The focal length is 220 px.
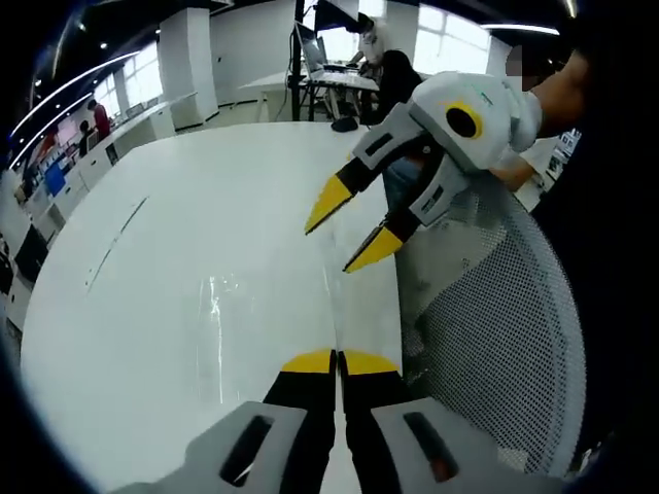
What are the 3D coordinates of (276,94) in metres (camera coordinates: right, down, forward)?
(-0.641, -1.652, 1.841)

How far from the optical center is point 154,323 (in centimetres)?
21.5

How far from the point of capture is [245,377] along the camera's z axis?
0.643ft

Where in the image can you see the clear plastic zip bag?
(221, 298)

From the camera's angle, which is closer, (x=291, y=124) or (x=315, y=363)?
(x=315, y=363)

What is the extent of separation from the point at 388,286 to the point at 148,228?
468 millimetres

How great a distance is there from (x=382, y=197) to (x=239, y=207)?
26.7 cm

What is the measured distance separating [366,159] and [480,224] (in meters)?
0.175

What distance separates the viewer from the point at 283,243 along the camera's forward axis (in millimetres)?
319

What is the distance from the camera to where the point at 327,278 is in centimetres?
28.5

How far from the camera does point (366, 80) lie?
0.704 meters

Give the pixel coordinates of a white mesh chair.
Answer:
(505, 329)

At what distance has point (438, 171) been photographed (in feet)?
0.515

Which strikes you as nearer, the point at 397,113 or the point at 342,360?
the point at 342,360

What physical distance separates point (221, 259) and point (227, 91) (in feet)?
16.486

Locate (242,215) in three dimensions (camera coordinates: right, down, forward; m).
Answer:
(-0.164, -0.059, 0.354)

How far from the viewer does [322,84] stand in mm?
599

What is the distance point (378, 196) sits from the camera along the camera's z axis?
40.2cm

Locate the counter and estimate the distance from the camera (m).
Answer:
(154, 309), 0.228 m

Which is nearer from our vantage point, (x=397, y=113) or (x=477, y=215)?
(x=397, y=113)
